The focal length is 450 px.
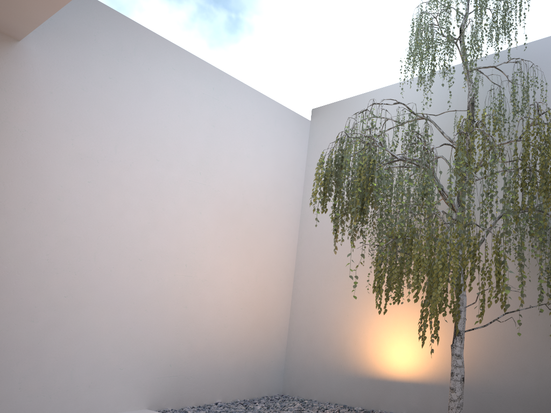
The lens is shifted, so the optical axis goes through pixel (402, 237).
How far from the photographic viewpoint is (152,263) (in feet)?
12.6

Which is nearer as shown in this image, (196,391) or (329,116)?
(196,391)

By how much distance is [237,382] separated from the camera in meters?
4.48

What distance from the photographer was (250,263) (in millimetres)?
4703

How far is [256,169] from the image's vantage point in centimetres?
484

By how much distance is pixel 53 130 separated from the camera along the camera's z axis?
3.30 meters

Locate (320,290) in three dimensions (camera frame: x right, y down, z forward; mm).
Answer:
(-882, 585, 4935)

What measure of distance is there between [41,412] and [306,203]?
303cm

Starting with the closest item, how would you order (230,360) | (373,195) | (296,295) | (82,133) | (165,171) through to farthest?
(373,195)
(82,133)
(165,171)
(230,360)
(296,295)

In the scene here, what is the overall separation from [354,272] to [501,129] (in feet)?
6.63

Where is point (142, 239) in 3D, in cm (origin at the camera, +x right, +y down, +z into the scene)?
(-218, 2, 379)

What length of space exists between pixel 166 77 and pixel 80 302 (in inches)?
80.7

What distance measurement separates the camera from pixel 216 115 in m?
4.46

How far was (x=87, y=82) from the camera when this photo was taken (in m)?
3.51

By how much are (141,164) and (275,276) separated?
1758mm

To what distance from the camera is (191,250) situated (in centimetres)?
416

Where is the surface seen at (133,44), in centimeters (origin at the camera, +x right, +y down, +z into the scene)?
(-230, -163, 382)

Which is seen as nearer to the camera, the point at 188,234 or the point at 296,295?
the point at 188,234

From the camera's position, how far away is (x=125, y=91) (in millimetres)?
3742

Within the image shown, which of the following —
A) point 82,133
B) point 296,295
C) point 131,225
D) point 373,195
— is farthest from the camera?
point 296,295

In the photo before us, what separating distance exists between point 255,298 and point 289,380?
0.99m

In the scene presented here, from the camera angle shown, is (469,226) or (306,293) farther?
(306,293)

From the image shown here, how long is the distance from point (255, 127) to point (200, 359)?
2.42m
